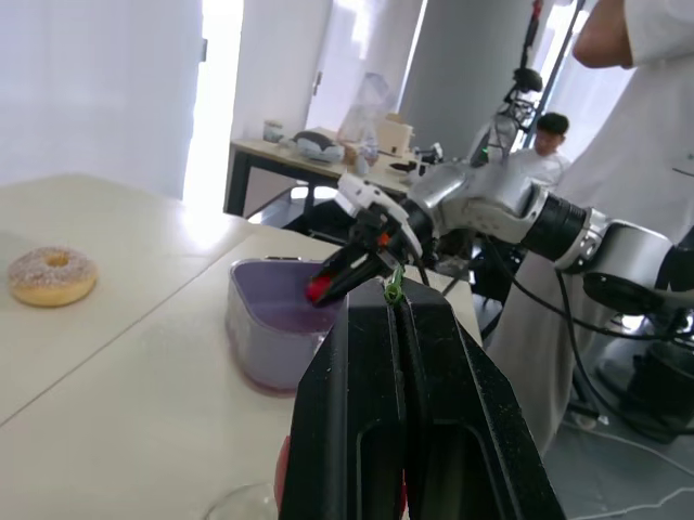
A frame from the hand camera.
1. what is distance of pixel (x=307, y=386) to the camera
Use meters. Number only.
0.065
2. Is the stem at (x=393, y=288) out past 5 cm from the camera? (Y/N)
Y
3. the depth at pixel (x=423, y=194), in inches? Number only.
16.0
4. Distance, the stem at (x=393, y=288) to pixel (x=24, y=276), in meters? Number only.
0.465
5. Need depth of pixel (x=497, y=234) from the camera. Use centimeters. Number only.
40.1
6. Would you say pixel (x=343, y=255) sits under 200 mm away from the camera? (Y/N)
N
